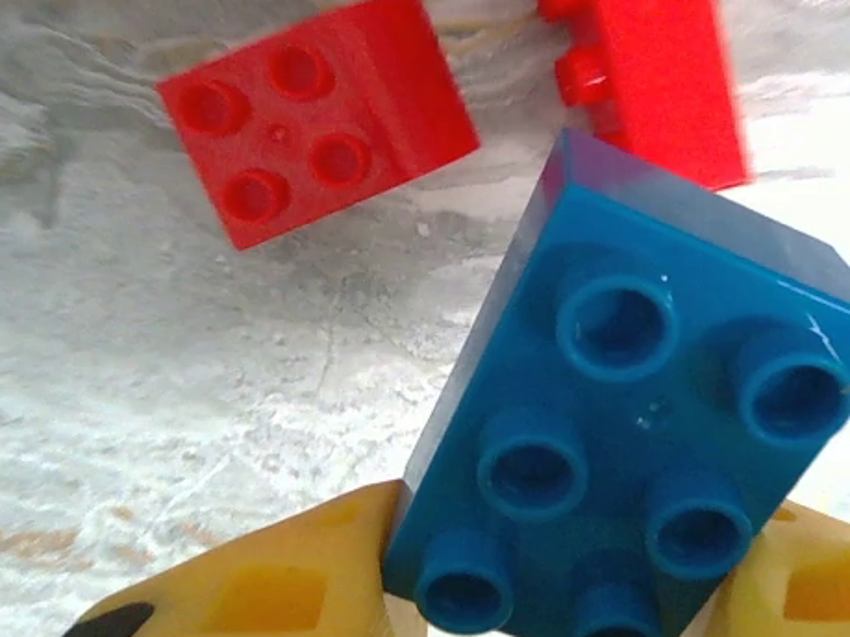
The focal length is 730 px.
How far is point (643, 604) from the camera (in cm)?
6.2
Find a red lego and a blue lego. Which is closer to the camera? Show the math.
Red lego: at (336, 110), depth ≈ 12.4 cm
Blue lego: at (669, 347), depth ≈ 5.7 cm
Depths: 5.7 < 12.4
Closer to the camera: blue lego
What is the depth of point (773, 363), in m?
0.057
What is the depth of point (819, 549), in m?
0.070
